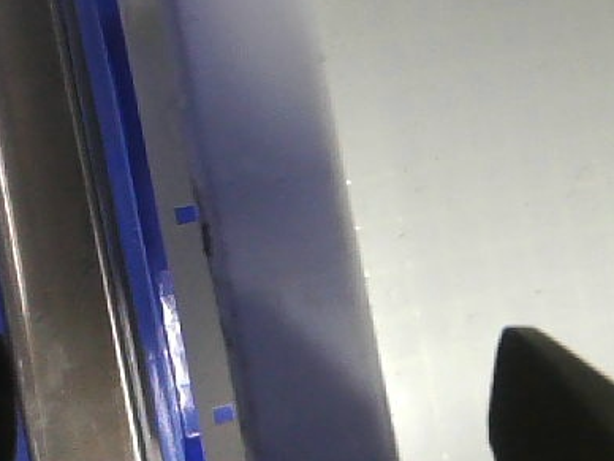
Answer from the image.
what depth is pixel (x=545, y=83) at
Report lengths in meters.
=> About 0.312 m from the camera.
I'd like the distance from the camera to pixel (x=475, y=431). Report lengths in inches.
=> About 12.1 in from the camera.
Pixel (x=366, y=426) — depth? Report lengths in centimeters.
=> 9.1 cm.
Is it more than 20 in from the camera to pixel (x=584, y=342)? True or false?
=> false
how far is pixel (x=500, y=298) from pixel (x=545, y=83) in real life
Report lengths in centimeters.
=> ~8.6 cm
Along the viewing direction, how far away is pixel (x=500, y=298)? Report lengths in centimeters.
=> It's about 30.8 cm away.
